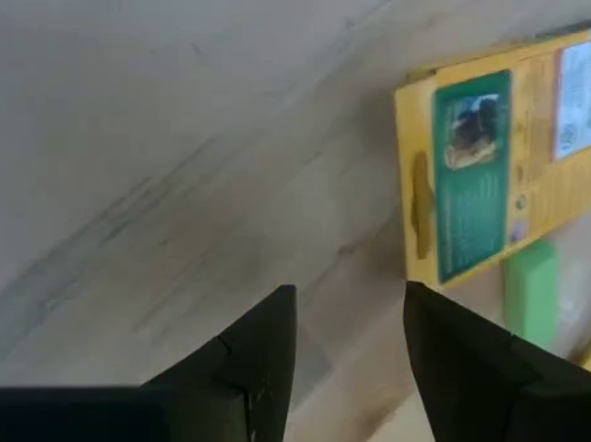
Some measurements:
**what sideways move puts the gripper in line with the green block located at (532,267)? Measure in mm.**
Right by 77 mm.

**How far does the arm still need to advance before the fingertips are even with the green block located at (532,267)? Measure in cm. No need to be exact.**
Roughly 6 cm.

